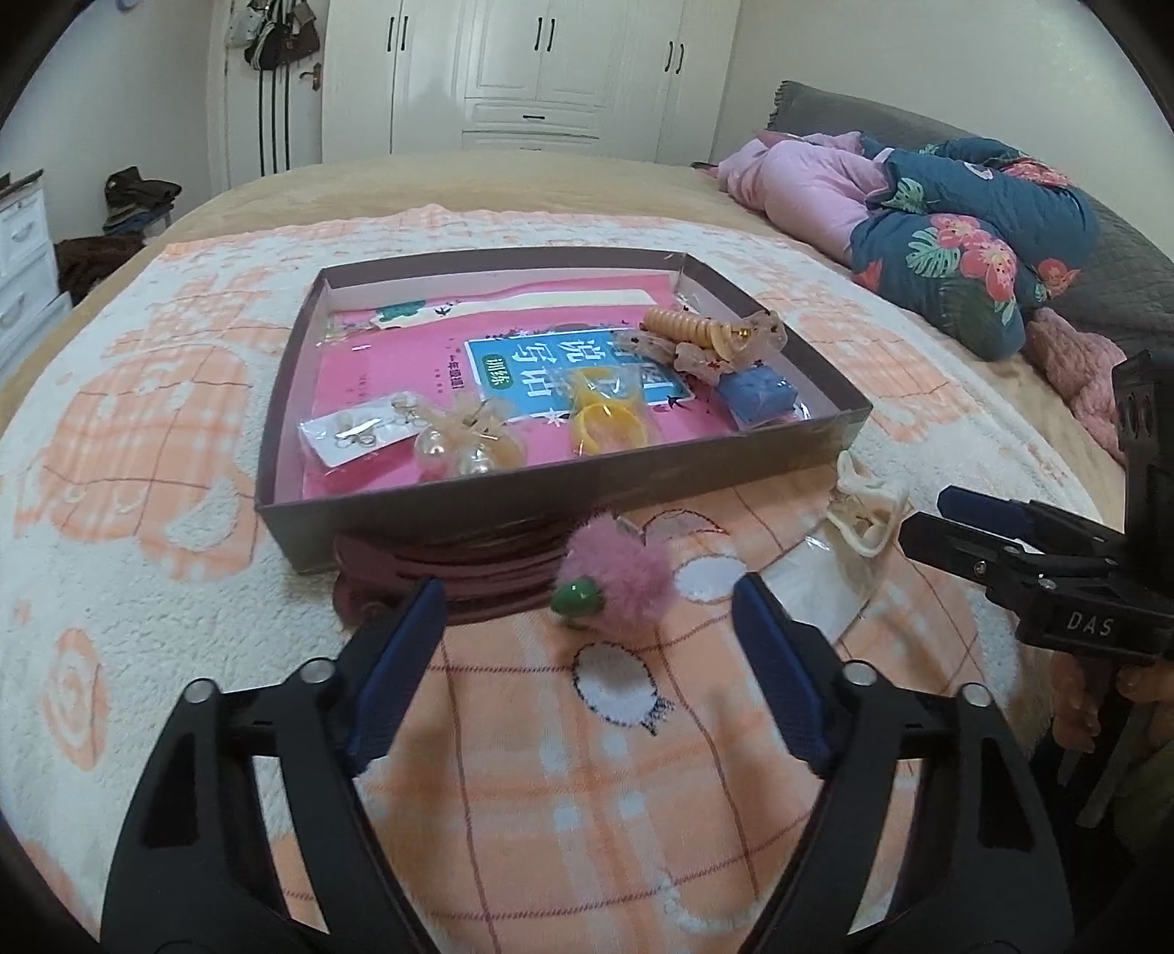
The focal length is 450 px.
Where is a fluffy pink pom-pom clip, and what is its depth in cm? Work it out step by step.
Location: (621, 574)
Edges: (562, 559), (672, 598)
Apparent size = sqrt((672 - 562)^2 + (598 - 559)^2) = 117 px
True size: about 3.5 cm
Depth = focal length * true size / apparent size = 450 * 3.5 / 117 = 13.5 cm
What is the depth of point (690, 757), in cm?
11.6
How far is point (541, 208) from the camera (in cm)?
57.0
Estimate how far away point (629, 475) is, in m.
0.172
